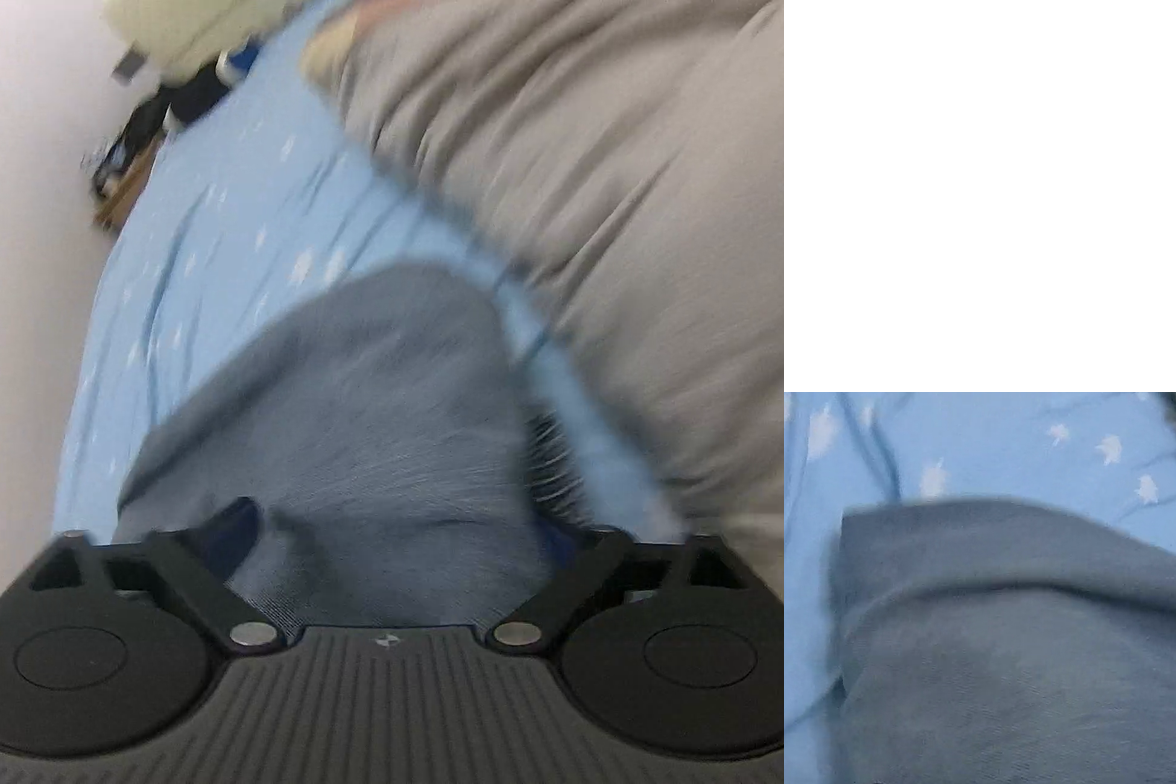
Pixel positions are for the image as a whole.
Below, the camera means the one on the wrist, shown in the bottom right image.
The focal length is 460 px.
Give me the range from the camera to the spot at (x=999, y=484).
roughly 27.8 cm

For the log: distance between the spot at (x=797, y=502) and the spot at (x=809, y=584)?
roughly 4.4 cm

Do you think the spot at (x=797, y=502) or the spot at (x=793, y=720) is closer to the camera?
the spot at (x=793, y=720)

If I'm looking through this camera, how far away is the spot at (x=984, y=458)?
roughly 28.1 cm

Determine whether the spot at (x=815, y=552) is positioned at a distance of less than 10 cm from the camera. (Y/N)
N

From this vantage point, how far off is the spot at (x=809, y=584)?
roughly 20.2 cm

